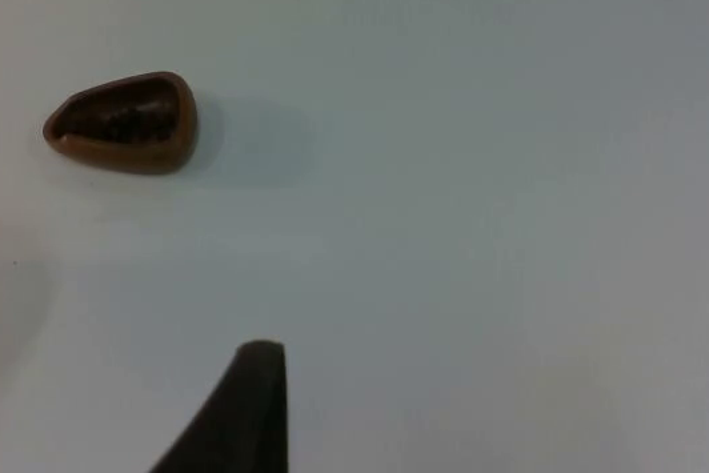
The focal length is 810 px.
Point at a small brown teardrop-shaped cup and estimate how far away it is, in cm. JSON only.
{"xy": [133, 125], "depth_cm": 52.5}
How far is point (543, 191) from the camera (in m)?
0.490
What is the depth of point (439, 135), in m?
0.522
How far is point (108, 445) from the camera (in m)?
0.396
